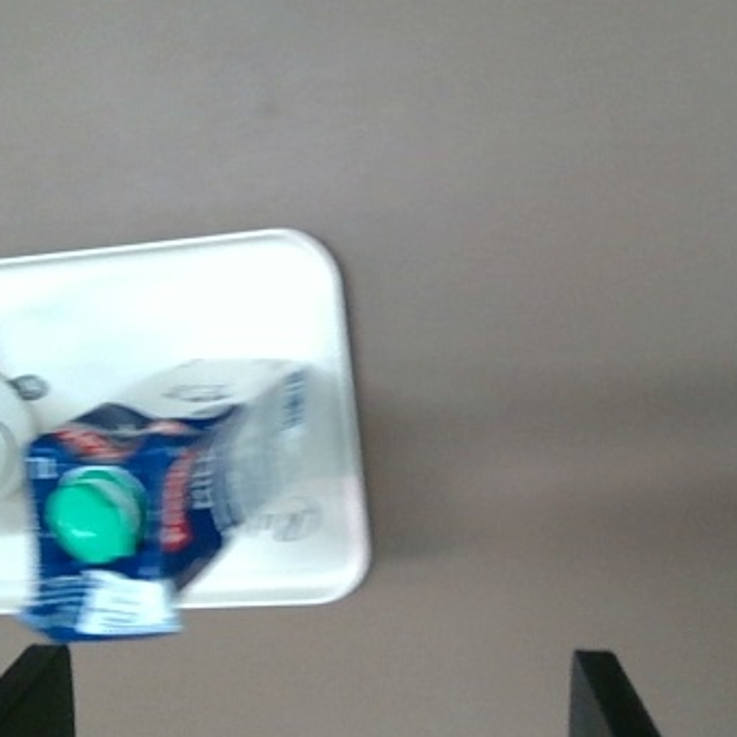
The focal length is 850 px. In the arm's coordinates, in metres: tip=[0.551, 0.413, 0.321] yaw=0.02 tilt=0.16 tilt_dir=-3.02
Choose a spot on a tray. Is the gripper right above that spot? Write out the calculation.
Tray: pixel (335, 495)
Going straight down, the gripper lands at: (452, 394)
Offset right in the image ~ -0.068 m
Offset up in the image ~ -0.061 m
Image right, in the arm's axes = (cos(yaw), sin(yaw)) = (cos(0.02), sin(0.02)) = (1.000, 0.020)
Image up, in the arm's axes = (-sin(yaw), cos(yaw)) = (-0.020, 1.000)
Move = offset right * image right + offset up * image up = -0.068 * (1.000, 0.020) + (-0.061) * (-0.020, 1.000) = (-0.067, -0.062) m
Target = tip + move = (0.551, 0.413) + (-0.067, -0.062) = (0.484, 0.351) m
Length of the move = sqrt((-0.067)**2 + (-0.062)**2) = 0.091 m
Lined up (within 0.02 m)? 0.091 >= 0.02, so no
